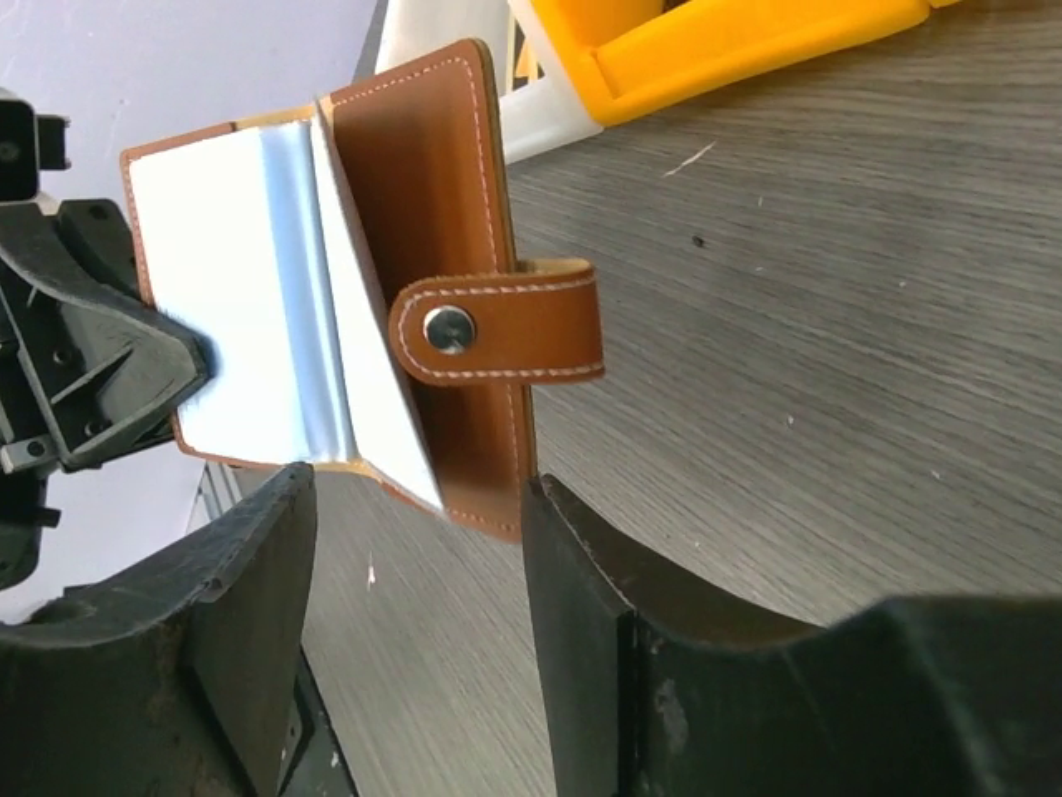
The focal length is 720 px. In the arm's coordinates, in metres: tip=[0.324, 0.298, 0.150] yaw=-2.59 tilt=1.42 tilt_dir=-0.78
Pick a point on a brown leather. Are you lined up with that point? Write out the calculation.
Brown leather: pixel (533, 306)
Where the gripper would land if lowered straight down: (475, 492)
Error right in the picture ≈ 0.039 m
Error up in the picture ≈ 0.023 m
Picture right, in the arm's axes = (cos(yaw), sin(yaw)) = (cos(-2.59), sin(-2.59)) = (-0.852, -0.524)
Picture up, in the arm's axes = (-sin(yaw), cos(yaw)) = (0.524, -0.852)
Move = error right · picture right + error up · picture up = 0.039 · (-0.852, -0.524) + 0.023 · (0.524, -0.852) = (-0.021, -0.040) m
Goal = tip + move = (0.324, 0.298) + (-0.021, -0.040) = (0.303, 0.258) m
Distance to move = √((-0.021)² + (-0.040)²) = 0.045 m
Lined up (within 0.02 m)? 0.045 ≥ 0.02, so no
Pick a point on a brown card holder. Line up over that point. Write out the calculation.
Brown card holder: pixel (415, 132)
Where the gripper would land if lowered straight down: (475, 492)
Error right in the picture ≈ 0.023 m (measured parallel to the ground, though from here the point appears left of the landing spot)
Error up in the picture ≈ 0.068 m
Picture right, in the arm's axes = (cos(yaw), sin(yaw)) = (cos(-2.59), sin(-2.59)) = (-0.852, -0.524)
Picture up, in the arm's axes = (-sin(yaw), cos(yaw)) = (0.524, -0.852)
Move = error right · picture right + error up · picture up = 0.023 · (-0.852, -0.524) + 0.068 · (0.524, -0.852) = (0.016, -0.070) m
Goal = tip + move = (0.324, 0.298) + (0.016, -0.070) = (0.340, 0.228) m
Distance to move = √(0.016² + (-0.070)²) = 0.072 m
Lined up before moving (within 0.02 m)? 0.072 ≥ 0.02, so no
